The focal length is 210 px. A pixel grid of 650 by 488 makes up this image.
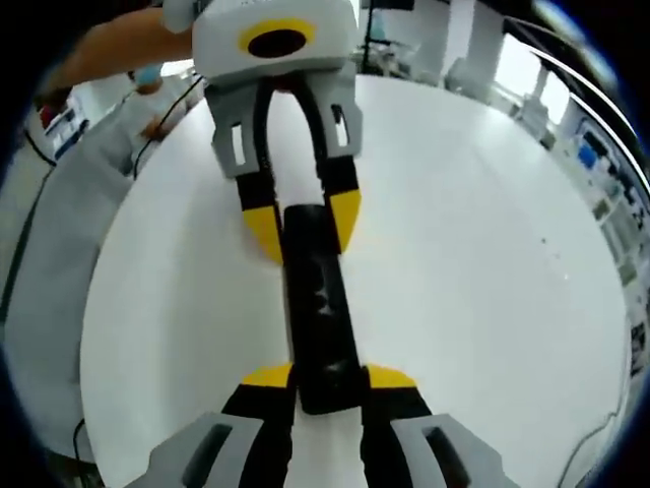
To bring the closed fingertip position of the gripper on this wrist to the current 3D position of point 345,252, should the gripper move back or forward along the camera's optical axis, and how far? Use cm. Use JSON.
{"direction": "forward", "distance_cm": 3.9}

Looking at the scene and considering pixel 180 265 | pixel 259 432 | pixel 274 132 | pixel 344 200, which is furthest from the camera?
pixel 274 132

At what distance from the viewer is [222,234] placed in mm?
178

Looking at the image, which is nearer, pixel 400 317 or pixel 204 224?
pixel 400 317

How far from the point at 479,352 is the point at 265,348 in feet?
0.527

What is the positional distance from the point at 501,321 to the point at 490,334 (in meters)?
0.019

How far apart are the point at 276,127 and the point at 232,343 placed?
29.9cm

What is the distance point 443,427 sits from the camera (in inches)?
1.78

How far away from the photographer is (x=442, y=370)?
0.397ft

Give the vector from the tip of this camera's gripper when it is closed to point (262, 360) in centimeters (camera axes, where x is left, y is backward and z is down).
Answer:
(5.4, 0.0, 1.1)

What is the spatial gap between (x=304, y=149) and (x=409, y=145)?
0.145 metres

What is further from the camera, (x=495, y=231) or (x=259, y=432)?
(x=495, y=231)

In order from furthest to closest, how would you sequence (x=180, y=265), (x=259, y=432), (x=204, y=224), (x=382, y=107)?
(x=382, y=107)
(x=204, y=224)
(x=180, y=265)
(x=259, y=432)

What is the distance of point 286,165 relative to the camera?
0.224 metres

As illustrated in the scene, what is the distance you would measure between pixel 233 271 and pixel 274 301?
0.144 feet

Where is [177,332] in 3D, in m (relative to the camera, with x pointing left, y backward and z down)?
(0.118, -0.133, 0.057)

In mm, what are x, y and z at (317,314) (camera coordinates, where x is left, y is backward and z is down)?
(5, -119, 31)

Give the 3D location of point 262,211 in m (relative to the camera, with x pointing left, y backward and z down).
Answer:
(0.039, -0.126, -0.030)

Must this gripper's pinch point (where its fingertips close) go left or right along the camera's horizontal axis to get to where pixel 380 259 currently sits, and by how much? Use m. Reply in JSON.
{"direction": "right", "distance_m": 0.031}

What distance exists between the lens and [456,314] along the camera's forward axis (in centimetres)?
14.0

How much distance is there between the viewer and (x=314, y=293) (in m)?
0.126

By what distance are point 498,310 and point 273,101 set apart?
505 millimetres

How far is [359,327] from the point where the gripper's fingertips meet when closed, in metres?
0.018

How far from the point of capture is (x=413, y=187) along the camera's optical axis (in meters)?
0.206

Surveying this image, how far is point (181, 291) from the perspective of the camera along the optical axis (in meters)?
0.151

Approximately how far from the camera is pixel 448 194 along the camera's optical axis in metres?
0.204

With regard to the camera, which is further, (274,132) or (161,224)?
(274,132)
